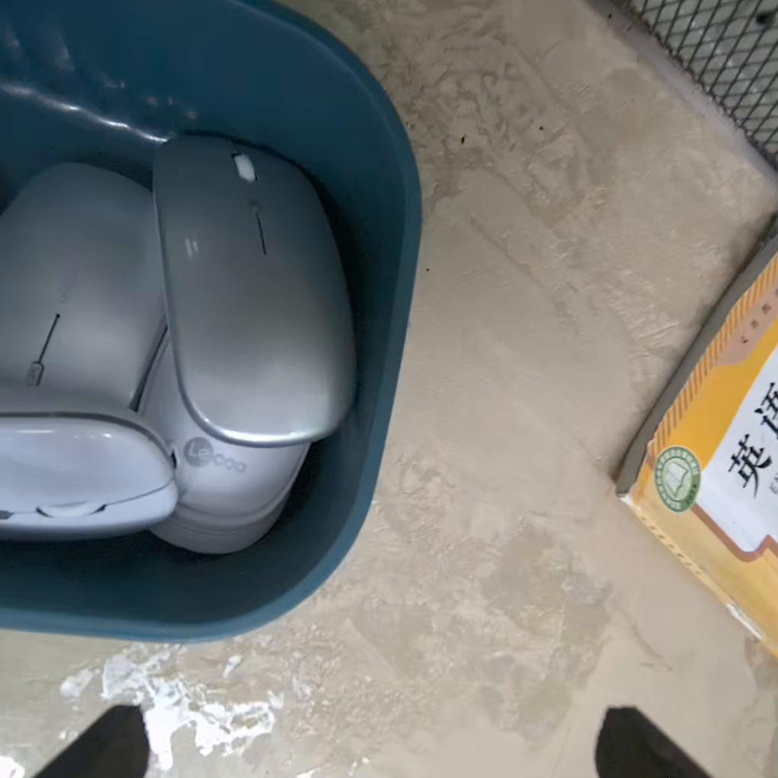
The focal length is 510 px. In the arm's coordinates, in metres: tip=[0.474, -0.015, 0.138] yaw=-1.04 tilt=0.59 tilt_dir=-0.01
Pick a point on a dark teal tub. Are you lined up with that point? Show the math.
Dark teal tub: at (24, 85)
Spot straight below the gripper: (285, 586)
Offset right in the picture ~ -0.090 m
Offset up in the picture ~ 0.167 m
Picture right, in the arm's axes = (cos(yaw), sin(yaw)) = (cos(-1.04), sin(-1.04)) = (0.506, -0.862)
Picture up, in the arm's axes = (-sin(yaw), cos(yaw)) = (0.862, 0.506)
Move = offset right * picture right + offset up * picture up = -0.090 * (0.506, -0.862) + 0.167 * (0.862, 0.506) = (0.098, 0.162) m
Target = tip + move = (0.474, -0.015) + (0.098, 0.162) = (0.572, 0.147) m
Distance to move = sqrt(0.098**2 + 0.162**2) = 0.189 m
Lined up (within 0.02 m)? 0.189 >= 0.02, so no
